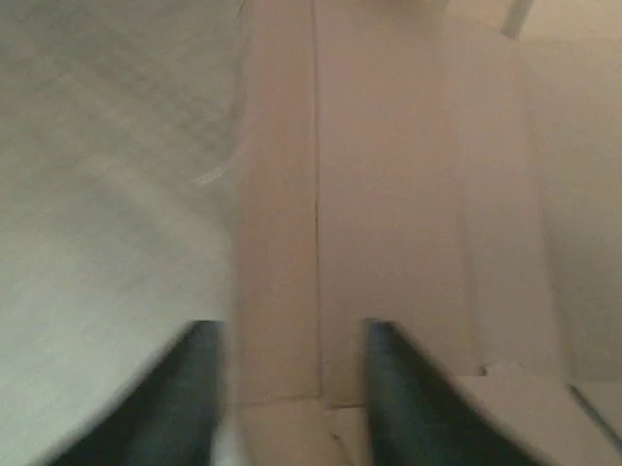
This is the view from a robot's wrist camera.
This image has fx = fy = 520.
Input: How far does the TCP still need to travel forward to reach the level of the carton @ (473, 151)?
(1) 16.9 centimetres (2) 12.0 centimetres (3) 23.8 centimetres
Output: (1)
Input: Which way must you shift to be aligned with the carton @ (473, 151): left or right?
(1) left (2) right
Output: (2)
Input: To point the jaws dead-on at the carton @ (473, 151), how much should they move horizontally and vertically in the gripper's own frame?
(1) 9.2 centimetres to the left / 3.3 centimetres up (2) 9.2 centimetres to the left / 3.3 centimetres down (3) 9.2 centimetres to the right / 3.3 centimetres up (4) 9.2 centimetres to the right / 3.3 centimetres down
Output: (4)
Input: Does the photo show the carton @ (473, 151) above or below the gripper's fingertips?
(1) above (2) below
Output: (1)
